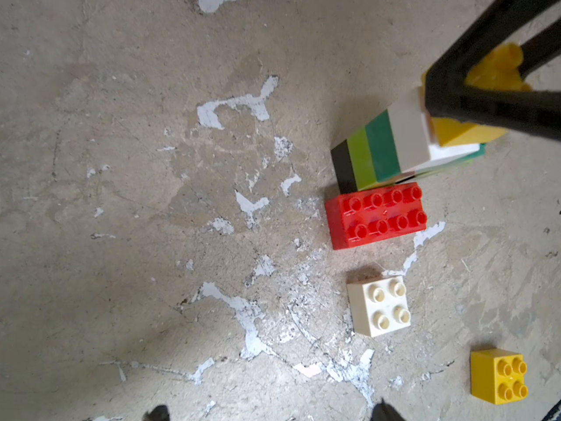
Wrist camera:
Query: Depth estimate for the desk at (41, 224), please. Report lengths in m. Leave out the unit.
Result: 0.149
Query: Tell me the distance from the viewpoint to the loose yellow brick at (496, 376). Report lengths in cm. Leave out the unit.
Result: 21.6
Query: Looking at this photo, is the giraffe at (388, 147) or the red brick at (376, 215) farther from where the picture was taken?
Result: red brick
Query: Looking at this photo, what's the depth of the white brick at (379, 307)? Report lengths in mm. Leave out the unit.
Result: 187
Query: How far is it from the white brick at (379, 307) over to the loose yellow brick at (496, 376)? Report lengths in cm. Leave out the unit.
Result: 11.3
